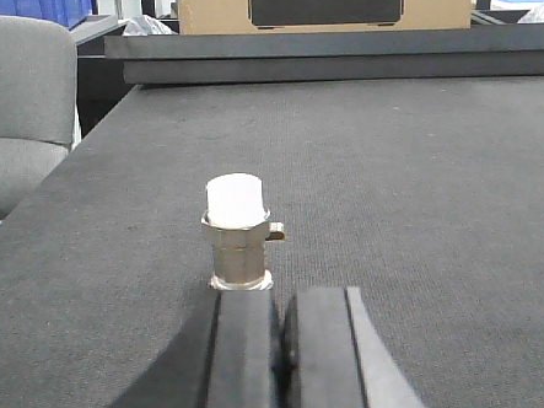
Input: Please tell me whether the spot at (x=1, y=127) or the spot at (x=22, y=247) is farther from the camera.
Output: spot at (x=1, y=127)
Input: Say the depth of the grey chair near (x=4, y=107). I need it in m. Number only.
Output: 1.176
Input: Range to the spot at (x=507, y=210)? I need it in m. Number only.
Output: 0.523
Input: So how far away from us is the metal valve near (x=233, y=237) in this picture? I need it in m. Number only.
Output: 0.341
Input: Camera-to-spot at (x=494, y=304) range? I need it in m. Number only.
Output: 0.397
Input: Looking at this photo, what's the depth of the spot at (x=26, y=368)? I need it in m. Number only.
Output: 0.361
